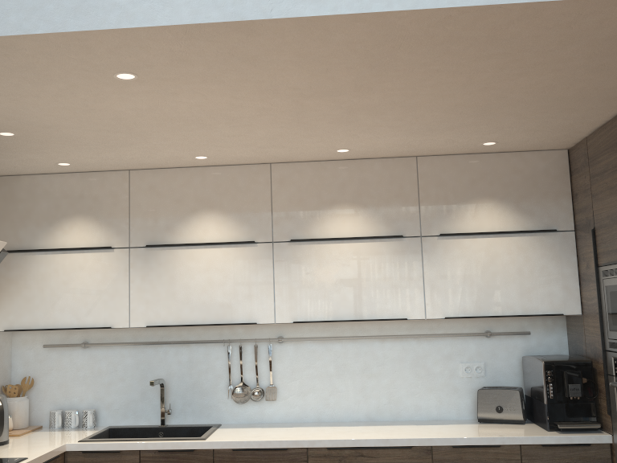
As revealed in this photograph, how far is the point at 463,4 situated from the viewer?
2127mm

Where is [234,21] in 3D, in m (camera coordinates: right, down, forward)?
(-0.23, -0.64, 2.16)

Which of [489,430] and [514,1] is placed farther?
[489,430]

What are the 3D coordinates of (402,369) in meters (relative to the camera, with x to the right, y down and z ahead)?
(0.57, 0.84, 4.37)

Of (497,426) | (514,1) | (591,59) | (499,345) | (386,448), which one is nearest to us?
(514,1)

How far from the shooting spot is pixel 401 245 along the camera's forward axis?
13.6 ft

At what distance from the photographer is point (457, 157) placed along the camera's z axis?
4178mm

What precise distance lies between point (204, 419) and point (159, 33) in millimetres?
2812

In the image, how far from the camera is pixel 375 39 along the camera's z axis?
236 centimetres

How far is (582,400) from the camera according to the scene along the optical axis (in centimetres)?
386

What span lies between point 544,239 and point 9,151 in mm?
2981

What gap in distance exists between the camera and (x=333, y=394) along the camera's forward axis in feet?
14.4

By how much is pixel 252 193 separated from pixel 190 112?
3.77ft

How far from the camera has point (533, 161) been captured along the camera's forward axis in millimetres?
4155

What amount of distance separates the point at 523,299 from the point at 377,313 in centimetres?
82

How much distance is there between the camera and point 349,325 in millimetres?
4417

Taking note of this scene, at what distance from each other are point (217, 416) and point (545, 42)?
2.98 meters

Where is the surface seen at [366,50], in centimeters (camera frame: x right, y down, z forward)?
(20, -62, 245)

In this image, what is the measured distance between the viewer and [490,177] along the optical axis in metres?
4.15

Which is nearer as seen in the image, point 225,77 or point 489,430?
point 225,77

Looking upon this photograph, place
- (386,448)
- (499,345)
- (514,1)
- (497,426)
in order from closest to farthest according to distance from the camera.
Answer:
(514,1) → (386,448) → (497,426) → (499,345)

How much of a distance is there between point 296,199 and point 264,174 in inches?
9.5
